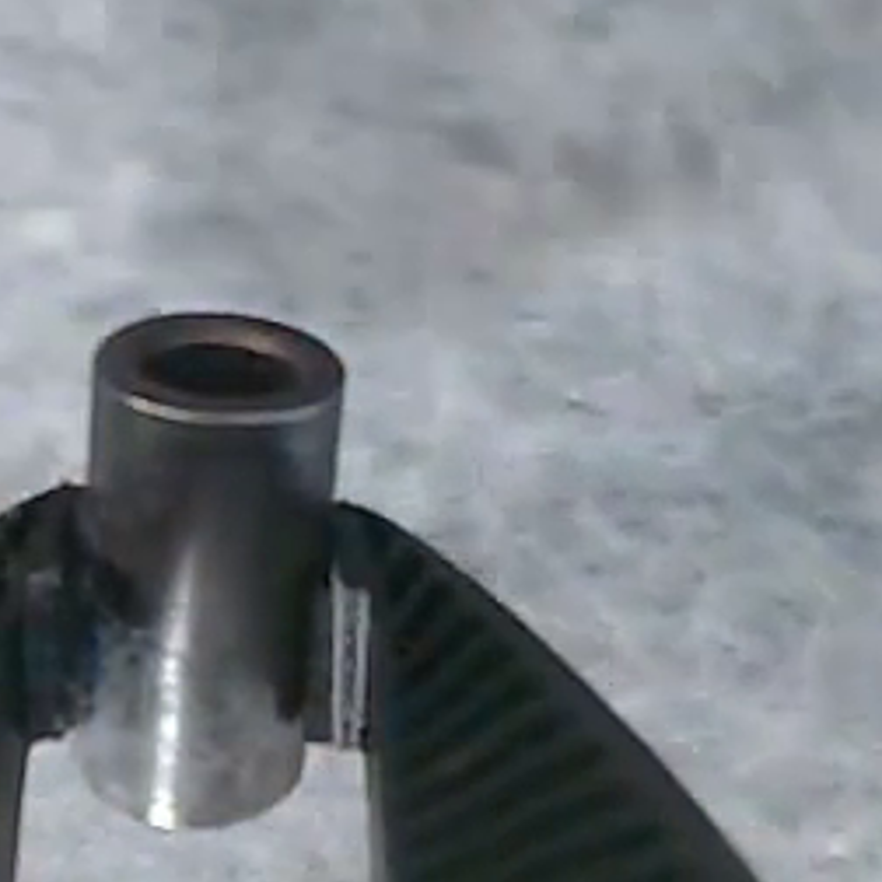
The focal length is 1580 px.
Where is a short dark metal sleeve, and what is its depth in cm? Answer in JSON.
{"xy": [208, 512], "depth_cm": 10.9}
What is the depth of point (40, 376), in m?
0.152
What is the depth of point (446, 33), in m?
0.132
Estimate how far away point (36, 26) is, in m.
0.132
